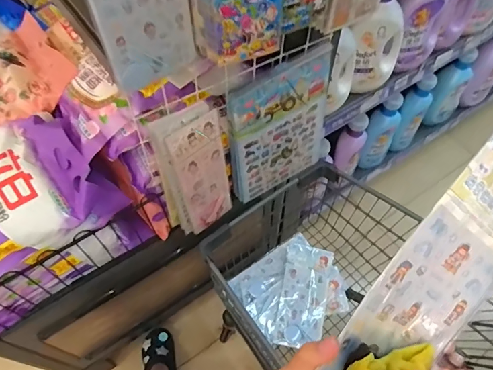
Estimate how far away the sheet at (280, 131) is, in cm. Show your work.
Endpoints: (328, 41), (242, 201)
Real size: about 38.8 cm
Size in pixels = sqrt((328 - 242)^2 + (201 - 41)^2) = 182 px
Focal length: about 400 px
Depth = focal length * real size / size in pixels = 400 * 38.8 / 182 = 85.3 cm
